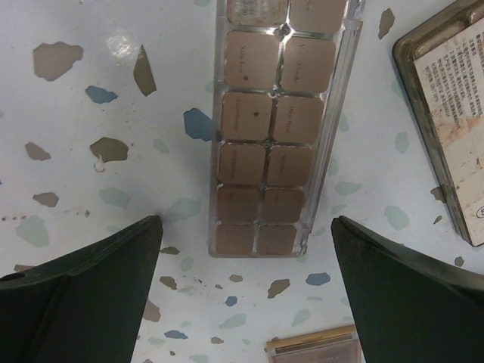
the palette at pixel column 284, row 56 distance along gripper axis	2.4 cm
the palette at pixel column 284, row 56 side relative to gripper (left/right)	Right
